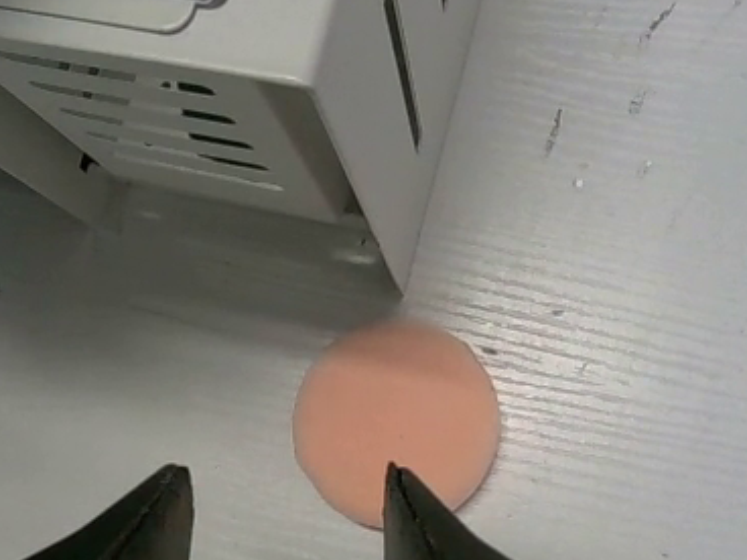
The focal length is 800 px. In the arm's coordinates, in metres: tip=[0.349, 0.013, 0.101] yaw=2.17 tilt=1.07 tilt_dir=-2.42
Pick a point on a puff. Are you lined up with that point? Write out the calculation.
Puff: pixel (394, 423)
Where the gripper would land if lowered straight down: (361, 503)
Offset right in the picture ≈ 0.010 m
Offset up in the picture ≈ 0.023 m
Picture right, in the arm's axes = (cos(yaw), sin(yaw)) = (cos(2.17), sin(2.17)) = (-0.564, 0.826)
Picture up, in the arm's axes = (-sin(yaw), cos(yaw)) = (-0.826, -0.564)
Move = offset right · picture right + offset up · picture up = 0.010 · (-0.564, 0.826) + 0.023 · (-0.826, -0.564) = (-0.025, -0.005) m
Goal = tip + move = (0.349, 0.013) + (-0.025, -0.005) = (0.324, 0.008) m
Length of the move = √((-0.025)² + (-0.005)²) = 0.025 m
Lined up (within 0.02 m)? 0.025 ≥ 0.02, so no
